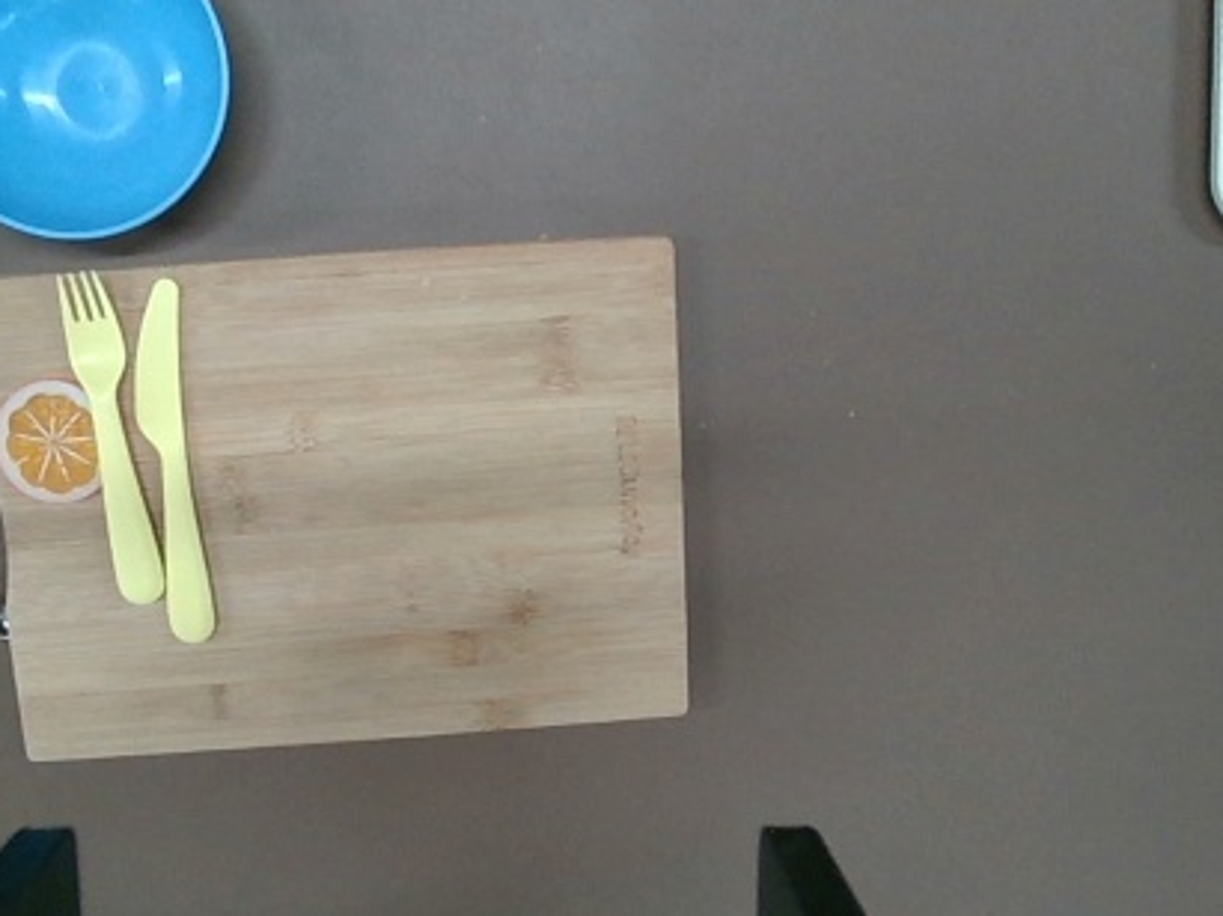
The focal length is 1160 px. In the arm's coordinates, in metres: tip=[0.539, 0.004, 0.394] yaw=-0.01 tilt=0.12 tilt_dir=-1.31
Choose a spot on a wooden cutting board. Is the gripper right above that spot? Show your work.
Wooden cutting board: at (435, 441)
Where the gripper would land: (446, 388)
Offset right in the picture ≈ -0.006 m
Offset up in the picture ≈ -0.026 m
Picture right, in the arm's axes = (cos(yaw), sin(yaw)) = (cos(-0.01), sin(-0.01)) = (1.000, -0.010)
Picture up, in the arm's axes = (-sin(yaw), cos(yaw)) = (0.010, 1.000)
Move = offset right * picture right + offset up * picture up = -0.006 * (1.000, -0.010) + (-0.026) * (0.010, 1.000) = (-0.006, -0.026) m
New position = tip + move = (0.539, 0.004) + (-0.006, -0.026) = (0.533, -0.022) m
Length of the move = sqrt((-0.006)^2 + (-0.026)^2) = 0.027 m
Lined up (within 0.02 m)? 0.027 >= 0.02, so no
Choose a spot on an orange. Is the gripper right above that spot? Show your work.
Orange: at (46, 432)
Where the gripper would land: (446, 388)
Offset right in the picture ≈ -0.187 m
Offset up in the picture ≈ -0.016 m
Picture right, in the arm's axes = (cos(yaw), sin(yaw)) = (cos(-0.01), sin(-0.01)) = (1.000, -0.010)
Picture up, in the arm's axes = (-sin(yaw), cos(yaw)) = (0.010, 1.000)
Move = offset right * picture right + offset up * picture up = -0.187 * (1.000, -0.010) + (-0.016) * (0.010, 1.000) = (-0.187, -0.014) m
New position = tip + move = (0.539, 0.004) + (-0.187, -0.014) = (0.352, -0.010) m
Length of the move = sqrt((-0.187)^2 + (-0.014)^2) = 0.188 m
Lined up (within 0.02 m)? 0.188 >= 0.02, so no
